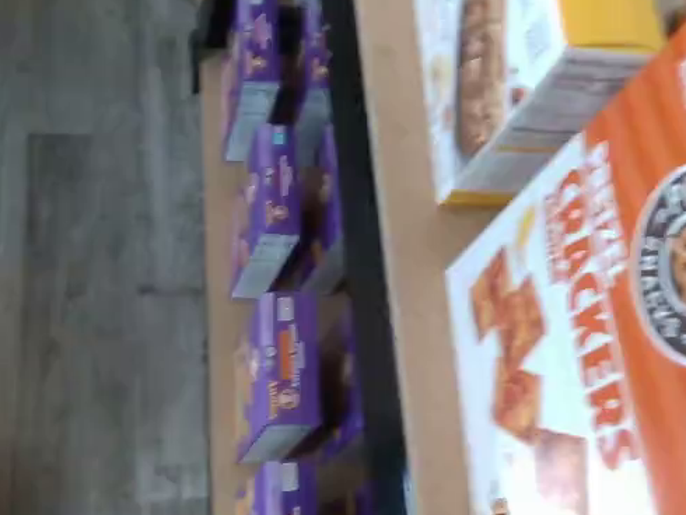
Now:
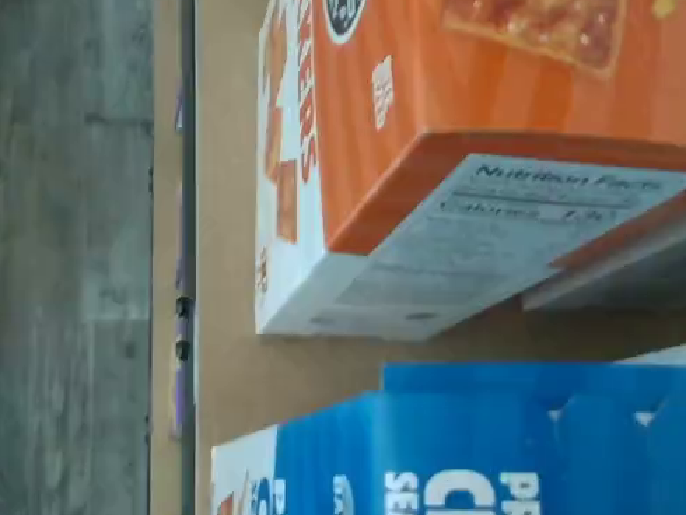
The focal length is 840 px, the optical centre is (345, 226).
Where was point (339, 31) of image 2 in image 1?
[684, 353]
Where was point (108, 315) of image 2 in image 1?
[163, 494]
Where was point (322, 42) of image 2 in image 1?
[643, 350]
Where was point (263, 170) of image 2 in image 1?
[489, 418]
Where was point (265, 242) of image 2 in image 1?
[504, 494]
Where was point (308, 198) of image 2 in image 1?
[618, 485]
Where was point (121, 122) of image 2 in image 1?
[171, 293]
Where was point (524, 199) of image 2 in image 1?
out of view
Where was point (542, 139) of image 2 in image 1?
out of view
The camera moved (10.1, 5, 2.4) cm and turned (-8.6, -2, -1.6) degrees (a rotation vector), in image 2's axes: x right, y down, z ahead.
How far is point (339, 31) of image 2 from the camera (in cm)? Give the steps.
Same point in image 1: (684, 353)
Lens distortion: small
Corrected for the turn = (684, 353) rotated by (8.6, 2, 1.6) degrees = (712, 237)
Disparity in x = 712 − 339 = 373 px
Pixels from centre = 712 − 345 = 367 px
Depth = (focal length × move right − pixels from centre × move ahead) / disparity = (840 × 10.1 − 367 × 2.4) / 373 = (8484 − 880.8) / 373 = 7603.2 / 373 = 20.4 cm
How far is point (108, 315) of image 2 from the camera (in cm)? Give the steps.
Same point in image 1: (163, 494)
Lens distortion: small
Corrected for the turn = (163, 494) rotated by (8.6, 2, 1.6) degrees = (194, 355)
Disparity in x = 194 − 108 = 86 px
Pixels from centre = 194 − 345 = -151 px
Depth = (focal length × move right − pixels from centre × move ahead) / disparity = (840 × 10.1 − (-151) × 2.4) / 86 = (8484 − (-362.4)) / 86 = 8846.4 / 86 = 102.9 cm
